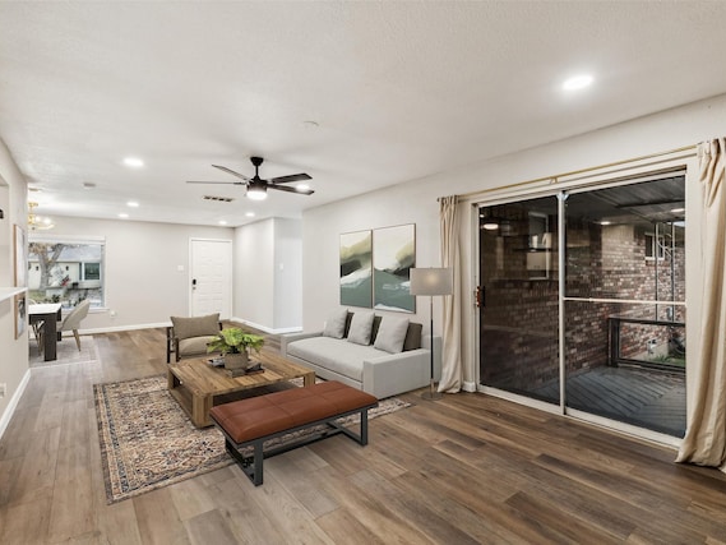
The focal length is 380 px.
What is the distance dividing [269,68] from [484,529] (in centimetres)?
293

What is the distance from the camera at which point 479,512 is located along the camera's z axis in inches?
87.9

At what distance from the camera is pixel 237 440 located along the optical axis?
244cm

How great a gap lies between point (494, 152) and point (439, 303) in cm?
183

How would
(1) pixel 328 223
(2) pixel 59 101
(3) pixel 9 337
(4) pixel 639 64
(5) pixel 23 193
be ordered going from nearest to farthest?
(4) pixel 639 64, (2) pixel 59 101, (3) pixel 9 337, (5) pixel 23 193, (1) pixel 328 223

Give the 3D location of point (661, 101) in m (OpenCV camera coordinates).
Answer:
(2.16, -1.24, 2.75)

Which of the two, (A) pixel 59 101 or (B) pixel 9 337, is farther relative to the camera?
(B) pixel 9 337

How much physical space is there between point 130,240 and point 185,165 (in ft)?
18.0

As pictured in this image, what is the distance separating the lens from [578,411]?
3.56 meters

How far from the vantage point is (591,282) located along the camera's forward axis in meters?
3.50

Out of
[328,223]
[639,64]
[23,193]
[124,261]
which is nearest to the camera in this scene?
[639,64]

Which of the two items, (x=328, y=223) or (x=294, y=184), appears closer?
(x=294, y=184)

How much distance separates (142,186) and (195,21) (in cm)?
415

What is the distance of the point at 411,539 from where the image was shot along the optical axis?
2014 mm

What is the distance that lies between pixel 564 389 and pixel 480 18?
10.7ft

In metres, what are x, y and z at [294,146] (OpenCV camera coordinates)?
(-0.67, -1.22, 3.69)

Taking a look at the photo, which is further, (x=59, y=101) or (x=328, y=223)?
(x=328, y=223)

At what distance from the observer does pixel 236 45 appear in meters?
2.08

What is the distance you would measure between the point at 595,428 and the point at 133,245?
9263mm

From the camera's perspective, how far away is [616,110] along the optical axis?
114 inches

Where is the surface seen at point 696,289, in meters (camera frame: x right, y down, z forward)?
(2.48, 0.12, 2.83)

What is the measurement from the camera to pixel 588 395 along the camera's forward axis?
3.56 meters

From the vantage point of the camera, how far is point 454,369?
435cm
